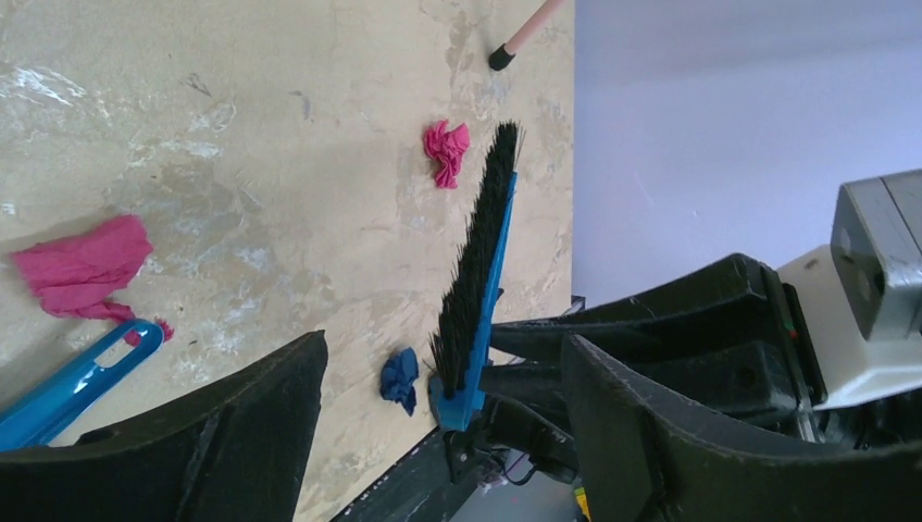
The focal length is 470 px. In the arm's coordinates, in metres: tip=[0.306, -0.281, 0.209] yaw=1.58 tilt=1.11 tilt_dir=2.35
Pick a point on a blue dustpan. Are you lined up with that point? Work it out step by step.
Blue dustpan: at (52, 405)
Going straight down, the gripper lands at: (159, 272)
Gap right in the picture ~ -0.056 m
Gap up in the picture ~ -0.049 m
Picture right, in the arm's axes = (cos(yaw), sin(yaw)) = (cos(1.58), sin(1.58)) = (-0.009, 1.000)
Picture up, in the arm's axes = (-sin(yaw), cos(yaw)) = (-1.000, -0.009)
Move = gap right * picture right + gap up * picture up = -0.056 * (-0.009, 1.000) + (-0.049) * (-1.000, -0.009) = (0.050, -0.056) m
Goal = tip + move = (0.306, -0.281) + (0.050, -0.056) = (0.356, -0.337) m
Length of the move = sqrt(0.050**2 + (-0.056)**2) = 0.075 m
Lined up (within 0.02 m)? 0.075 >= 0.02, so no
